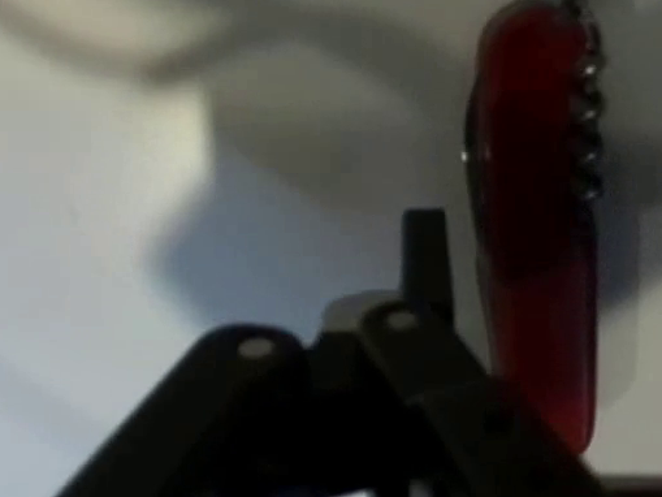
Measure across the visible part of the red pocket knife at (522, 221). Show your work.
Real span ≈ 2.2 cm
Edge pixels: (475, 221), (593, 223)
Span in the image = √((593 − 475)² + (223 − 221)²) = 118 px
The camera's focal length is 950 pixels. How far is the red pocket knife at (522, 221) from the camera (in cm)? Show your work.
Depth = focal length × real span ÷ span in the image = 950 × 2.2 ÷ 118 = 17.7 cm
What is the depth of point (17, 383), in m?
0.191
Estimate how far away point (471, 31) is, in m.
0.177
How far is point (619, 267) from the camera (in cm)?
19.2
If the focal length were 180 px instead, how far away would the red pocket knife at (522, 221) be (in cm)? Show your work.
Depth = focal length × real span ÷ span in the image = 180 × 2.2 ÷ 118 = 3.4 cm
